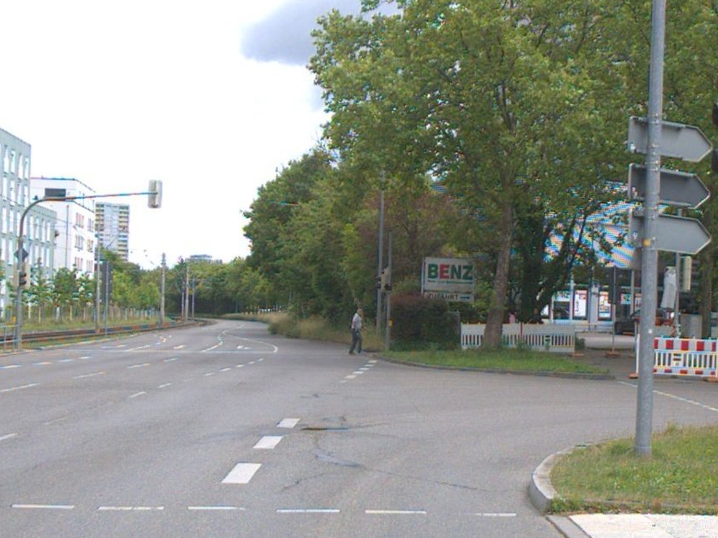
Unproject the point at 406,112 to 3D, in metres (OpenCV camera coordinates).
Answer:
(1.47, -4.64, 43.06)

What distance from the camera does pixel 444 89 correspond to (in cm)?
4274

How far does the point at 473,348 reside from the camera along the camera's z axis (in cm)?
4661

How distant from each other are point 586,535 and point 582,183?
34.4 meters

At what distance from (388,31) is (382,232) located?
48.4 ft

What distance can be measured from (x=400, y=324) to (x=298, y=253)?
22.8 metres

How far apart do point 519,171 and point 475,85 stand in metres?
3.34

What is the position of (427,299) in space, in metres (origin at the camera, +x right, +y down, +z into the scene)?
(2.70, 1.14, 53.98)

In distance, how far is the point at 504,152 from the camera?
45.7 meters

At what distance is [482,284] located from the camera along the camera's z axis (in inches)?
1795

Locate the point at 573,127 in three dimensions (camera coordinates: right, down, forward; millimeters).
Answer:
(6079, -3804, 39186)

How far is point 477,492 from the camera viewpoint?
12.3 m

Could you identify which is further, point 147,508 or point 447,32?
point 447,32

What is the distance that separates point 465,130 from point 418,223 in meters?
14.8

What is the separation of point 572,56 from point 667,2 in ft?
99.1

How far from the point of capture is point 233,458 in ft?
47.3

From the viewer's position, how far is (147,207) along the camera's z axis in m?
53.1

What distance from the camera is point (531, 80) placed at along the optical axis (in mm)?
47177

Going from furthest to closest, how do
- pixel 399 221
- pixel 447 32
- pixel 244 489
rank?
pixel 399 221 > pixel 447 32 > pixel 244 489

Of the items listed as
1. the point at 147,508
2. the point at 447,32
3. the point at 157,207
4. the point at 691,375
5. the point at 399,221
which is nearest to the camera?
the point at 147,508

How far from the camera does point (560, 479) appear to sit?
1188cm

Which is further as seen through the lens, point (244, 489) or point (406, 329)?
point (406, 329)

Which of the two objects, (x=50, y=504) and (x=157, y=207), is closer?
(x=50, y=504)
